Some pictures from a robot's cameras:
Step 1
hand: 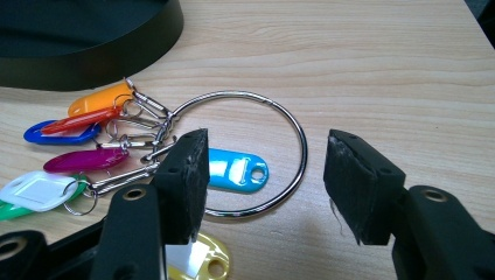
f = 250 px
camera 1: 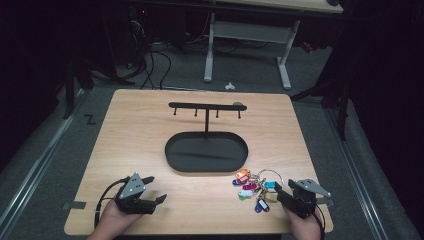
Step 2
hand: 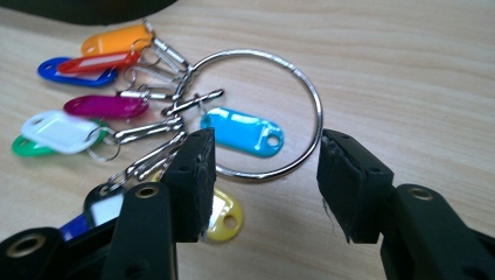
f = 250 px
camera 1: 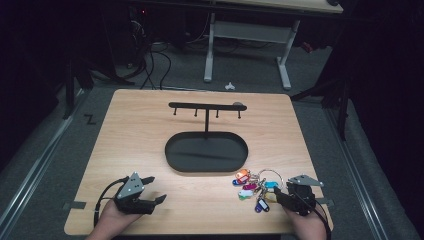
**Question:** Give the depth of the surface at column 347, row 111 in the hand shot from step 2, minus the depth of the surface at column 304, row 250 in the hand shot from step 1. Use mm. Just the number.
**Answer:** 42

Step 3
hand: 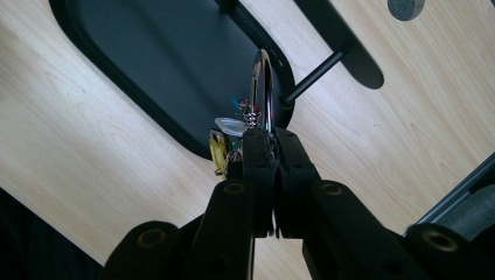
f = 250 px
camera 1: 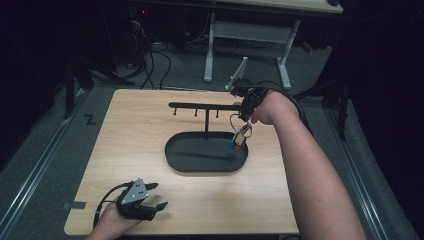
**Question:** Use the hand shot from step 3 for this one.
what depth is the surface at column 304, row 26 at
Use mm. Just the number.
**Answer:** 306

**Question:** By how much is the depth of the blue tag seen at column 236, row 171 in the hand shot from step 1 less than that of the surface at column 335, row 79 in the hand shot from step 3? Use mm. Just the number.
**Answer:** 188

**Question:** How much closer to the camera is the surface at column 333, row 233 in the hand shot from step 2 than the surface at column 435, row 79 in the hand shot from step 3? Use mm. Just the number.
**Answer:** 210

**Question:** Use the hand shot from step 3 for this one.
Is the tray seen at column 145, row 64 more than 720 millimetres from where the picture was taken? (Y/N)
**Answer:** N

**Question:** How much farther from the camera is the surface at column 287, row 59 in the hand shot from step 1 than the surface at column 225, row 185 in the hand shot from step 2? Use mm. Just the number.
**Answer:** 60

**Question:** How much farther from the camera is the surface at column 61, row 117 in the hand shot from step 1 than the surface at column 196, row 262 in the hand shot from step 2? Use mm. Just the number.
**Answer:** 56

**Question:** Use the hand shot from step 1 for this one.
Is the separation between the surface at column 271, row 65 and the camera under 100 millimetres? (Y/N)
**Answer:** N

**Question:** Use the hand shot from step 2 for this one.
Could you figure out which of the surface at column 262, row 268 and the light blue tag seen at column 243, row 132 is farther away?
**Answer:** light blue tag seen at column 243, row 132

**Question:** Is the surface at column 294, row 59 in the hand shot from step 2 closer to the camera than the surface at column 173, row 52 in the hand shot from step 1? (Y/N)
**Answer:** Y

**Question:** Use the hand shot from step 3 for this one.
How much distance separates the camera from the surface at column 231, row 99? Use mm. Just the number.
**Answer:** 309

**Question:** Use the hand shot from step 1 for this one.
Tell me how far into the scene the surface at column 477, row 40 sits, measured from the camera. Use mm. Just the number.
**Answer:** 191

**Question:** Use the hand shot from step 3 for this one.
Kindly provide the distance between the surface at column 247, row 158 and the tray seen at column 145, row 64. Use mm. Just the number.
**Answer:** 254

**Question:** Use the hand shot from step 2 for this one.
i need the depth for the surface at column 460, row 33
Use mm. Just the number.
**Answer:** 184

